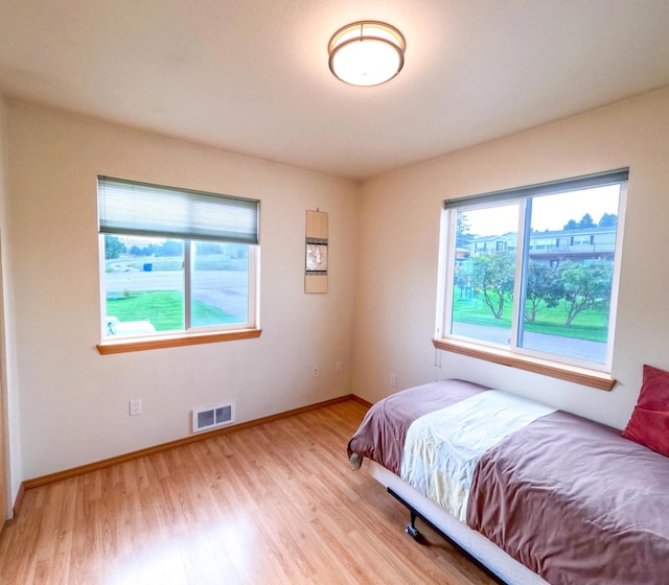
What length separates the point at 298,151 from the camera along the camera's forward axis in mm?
2693

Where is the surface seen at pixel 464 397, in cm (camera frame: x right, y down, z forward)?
(88, 71, 218)

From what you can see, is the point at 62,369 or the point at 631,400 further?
the point at 62,369

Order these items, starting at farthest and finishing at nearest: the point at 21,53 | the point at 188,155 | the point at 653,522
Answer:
the point at 188,155 > the point at 21,53 > the point at 653,522

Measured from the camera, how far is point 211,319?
284cm

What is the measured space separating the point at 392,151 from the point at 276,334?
6.35 feet

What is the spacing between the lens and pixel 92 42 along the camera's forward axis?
1412 millimetres

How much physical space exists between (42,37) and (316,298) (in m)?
2.52

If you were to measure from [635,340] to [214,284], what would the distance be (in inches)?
116

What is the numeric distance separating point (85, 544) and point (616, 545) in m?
2.37

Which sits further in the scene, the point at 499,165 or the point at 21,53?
the point at 499,165

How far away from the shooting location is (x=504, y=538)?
1353 millimetres

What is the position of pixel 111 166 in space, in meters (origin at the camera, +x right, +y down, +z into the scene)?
(-1.55, -0.87, 2.23)

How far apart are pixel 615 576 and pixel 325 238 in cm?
293

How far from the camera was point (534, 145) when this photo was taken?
7.11 ft

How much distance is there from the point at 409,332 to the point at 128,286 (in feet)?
7.83

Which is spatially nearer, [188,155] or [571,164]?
[571,164]

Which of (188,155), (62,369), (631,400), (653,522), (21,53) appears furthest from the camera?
(188,155)

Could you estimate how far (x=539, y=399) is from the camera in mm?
2180

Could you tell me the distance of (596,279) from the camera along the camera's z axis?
6.64 ft

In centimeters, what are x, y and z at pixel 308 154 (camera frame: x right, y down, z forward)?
(-22, -118, 274)

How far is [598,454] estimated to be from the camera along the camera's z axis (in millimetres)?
1526

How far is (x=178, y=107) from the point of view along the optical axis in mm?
1969
